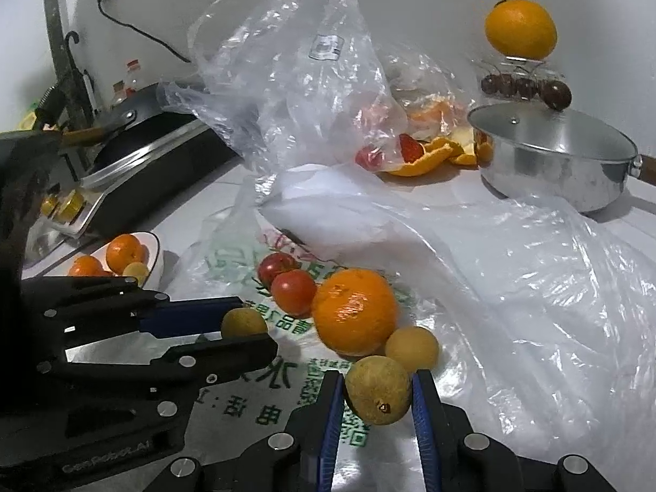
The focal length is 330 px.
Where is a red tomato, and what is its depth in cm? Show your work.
Location: (293, 289)
Endpoints: (285, 312), (300, 269)
Apparent size = sqrt((300 - 285)^2 + (312 - 269)^2) = 46 px
True size: about 2.8 cm
Depth = focal length * true size / apparent size = 330 * 2.8 / 46 = 20.1 cm
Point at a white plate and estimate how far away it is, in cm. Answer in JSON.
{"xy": [151, 245], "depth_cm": 25.0}
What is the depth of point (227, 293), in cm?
22.6
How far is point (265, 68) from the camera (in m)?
0.261
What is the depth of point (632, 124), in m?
0.375
